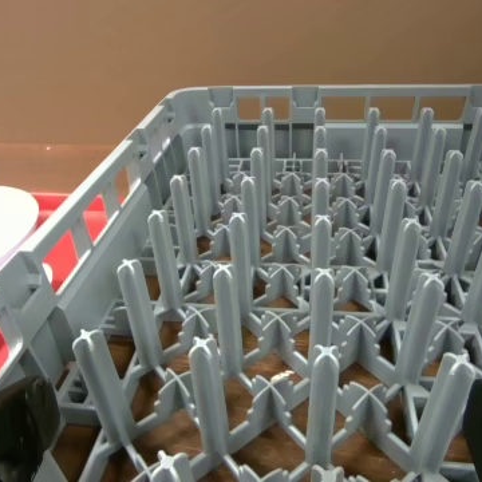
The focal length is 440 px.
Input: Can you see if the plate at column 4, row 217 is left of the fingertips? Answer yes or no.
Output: Yes.
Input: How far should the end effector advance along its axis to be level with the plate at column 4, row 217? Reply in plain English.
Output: 321 millimeters from the fingertips.
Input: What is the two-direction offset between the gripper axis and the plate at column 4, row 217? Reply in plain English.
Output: Shift 250 millimeters to the left and 85 millimeters down.
